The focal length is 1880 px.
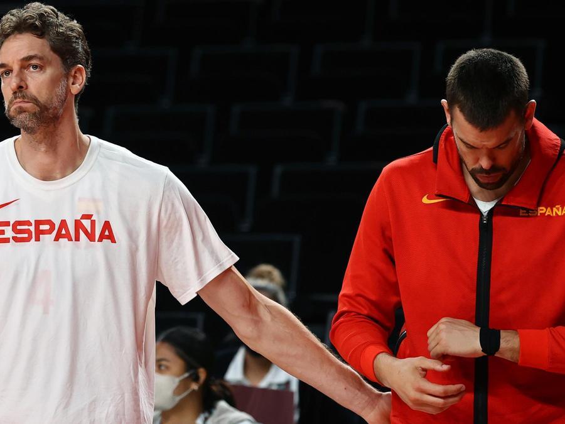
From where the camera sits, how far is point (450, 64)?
13292mm

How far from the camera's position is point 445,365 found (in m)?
4.30

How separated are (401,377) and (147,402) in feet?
2.41

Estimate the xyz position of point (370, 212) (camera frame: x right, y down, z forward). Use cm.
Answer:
(22, 0, 479)

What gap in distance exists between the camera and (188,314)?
9.55 meters

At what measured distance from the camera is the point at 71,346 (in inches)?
178

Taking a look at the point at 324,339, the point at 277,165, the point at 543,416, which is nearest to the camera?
the point at 543,416

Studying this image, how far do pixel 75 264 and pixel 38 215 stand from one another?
159 millimetres

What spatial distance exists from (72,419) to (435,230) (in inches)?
38.9

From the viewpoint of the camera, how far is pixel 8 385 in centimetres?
449

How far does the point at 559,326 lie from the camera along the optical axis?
4.29 meters

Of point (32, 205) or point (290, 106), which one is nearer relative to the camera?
point (32, 205)

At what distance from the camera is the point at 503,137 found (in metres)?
4.21

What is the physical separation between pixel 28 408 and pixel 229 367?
4.36 meters

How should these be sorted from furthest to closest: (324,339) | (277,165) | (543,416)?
(277,165) > (324,339) > (543,416)

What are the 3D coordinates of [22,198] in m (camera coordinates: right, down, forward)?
(-0.65, -0.03, 4.66)

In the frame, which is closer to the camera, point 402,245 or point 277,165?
point 402,245

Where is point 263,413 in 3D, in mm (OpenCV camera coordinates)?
(-77, 833, 7793)

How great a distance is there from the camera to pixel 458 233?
14.9 ft

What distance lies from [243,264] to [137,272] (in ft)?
17.7

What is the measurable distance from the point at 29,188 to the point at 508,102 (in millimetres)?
1251

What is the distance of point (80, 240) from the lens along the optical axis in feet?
15.1
